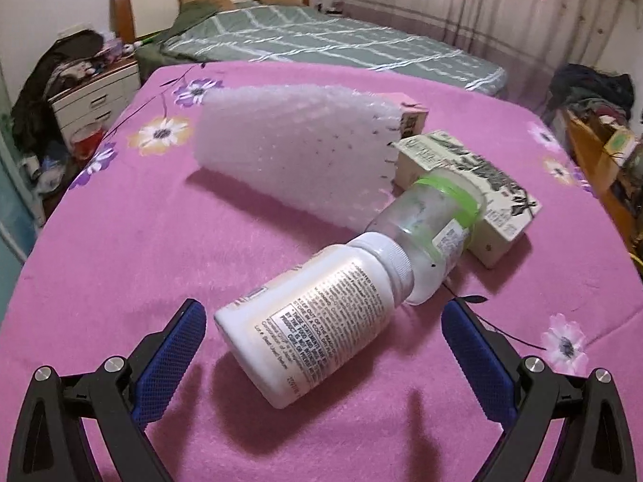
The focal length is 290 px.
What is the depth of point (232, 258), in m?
0.161
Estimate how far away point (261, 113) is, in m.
0.170
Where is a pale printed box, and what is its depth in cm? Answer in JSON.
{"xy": [506, 198], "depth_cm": 17.8}
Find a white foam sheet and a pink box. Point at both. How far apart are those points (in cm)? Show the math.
White foam sheet: pixel (294, 148), depth ≈ 17.2 cm
Pink box: pixel (410, 112), depth ≈ 21.6 cm
Difference across the image ≈ 9.9 cm
Depth difference = 21.6 - 17.2 = 4.4 cm
Total distance = √(difference across the image² + depth difference²) = √(9.9² + 4.4²) = 10.8 cm
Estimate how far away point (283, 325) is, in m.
0.091
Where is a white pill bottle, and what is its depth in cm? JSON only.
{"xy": [318, 314], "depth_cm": 9.6}
